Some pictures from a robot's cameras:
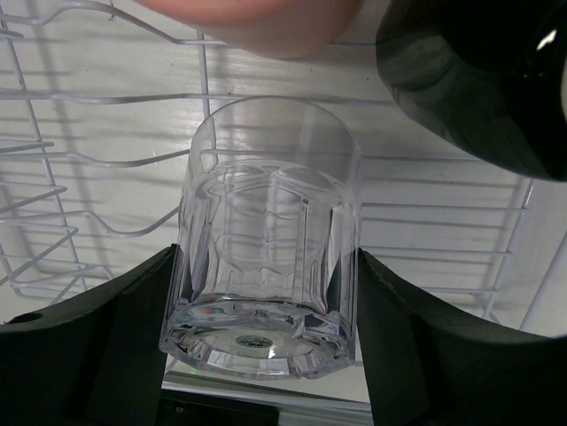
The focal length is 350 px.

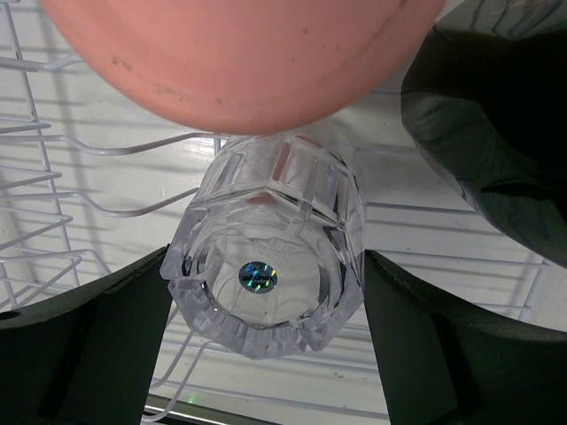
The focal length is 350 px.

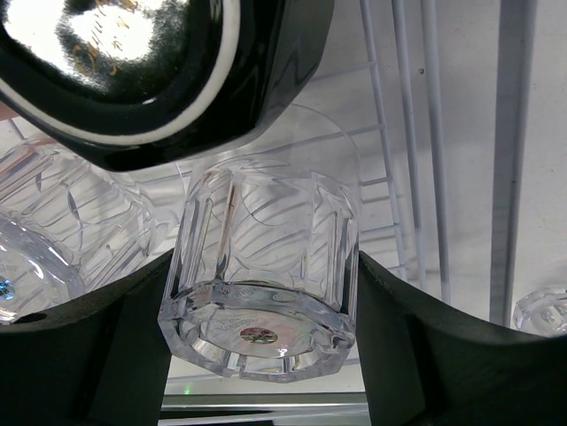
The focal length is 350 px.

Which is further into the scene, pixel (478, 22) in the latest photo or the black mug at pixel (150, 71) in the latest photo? pixel (478, 22) in the latest photo
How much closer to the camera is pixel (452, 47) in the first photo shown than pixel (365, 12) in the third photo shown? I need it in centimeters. 6.6 centimeters
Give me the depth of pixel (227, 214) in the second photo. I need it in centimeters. 10.8 centimeters
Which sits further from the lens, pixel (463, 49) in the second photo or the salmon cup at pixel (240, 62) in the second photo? pixel (463, 49) in the second photo
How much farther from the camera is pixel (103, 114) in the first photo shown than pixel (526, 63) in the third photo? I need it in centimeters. 5.8 centimeters
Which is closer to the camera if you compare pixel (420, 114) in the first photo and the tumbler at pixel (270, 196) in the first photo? the tumbler at pixel (270, 196) in the first photo
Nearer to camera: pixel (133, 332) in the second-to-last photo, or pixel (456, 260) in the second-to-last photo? pixel (133, 332) in the second-to-last photo
